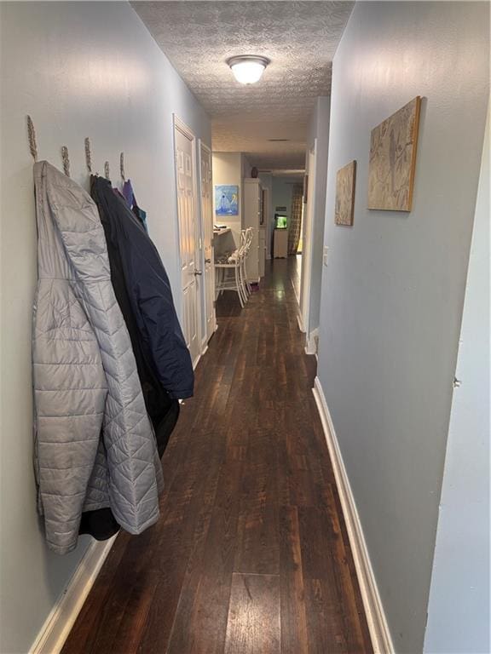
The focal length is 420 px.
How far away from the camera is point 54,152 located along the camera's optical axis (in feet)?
4.38

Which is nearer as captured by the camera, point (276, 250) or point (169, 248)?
point (169, 248)

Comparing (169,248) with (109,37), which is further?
(169,248)

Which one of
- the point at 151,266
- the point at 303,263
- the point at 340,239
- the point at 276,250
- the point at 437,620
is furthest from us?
the point at 276,250

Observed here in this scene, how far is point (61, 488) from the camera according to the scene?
48.1 inches

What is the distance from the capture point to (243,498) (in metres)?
2.13

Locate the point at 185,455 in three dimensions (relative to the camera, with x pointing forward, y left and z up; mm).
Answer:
(2508, 357, -761)

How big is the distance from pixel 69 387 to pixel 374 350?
105 centimetres

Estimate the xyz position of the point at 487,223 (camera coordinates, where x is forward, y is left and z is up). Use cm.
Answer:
(81, -46, 20)

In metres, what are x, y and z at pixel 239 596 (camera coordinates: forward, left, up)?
(1.60, 0.02, -1.02)

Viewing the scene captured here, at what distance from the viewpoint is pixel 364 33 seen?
1.80 meters

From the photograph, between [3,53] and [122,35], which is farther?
[122,35]

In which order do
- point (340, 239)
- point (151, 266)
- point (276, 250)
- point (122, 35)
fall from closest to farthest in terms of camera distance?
point (151, 266) → point (122, 35) → point (340, 239) → point (276, 250)

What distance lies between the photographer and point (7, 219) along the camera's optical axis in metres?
1.09

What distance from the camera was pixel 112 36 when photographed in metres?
1.82

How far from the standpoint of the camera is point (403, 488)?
47.9 inches

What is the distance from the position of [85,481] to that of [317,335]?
2987 millimetres

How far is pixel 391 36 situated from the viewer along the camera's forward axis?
1.39m

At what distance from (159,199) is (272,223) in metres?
11.3

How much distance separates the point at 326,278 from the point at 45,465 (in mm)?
2201

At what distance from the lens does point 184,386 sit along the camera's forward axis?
1.63 m

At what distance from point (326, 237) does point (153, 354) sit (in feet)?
6.09

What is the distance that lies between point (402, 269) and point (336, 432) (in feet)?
4.52
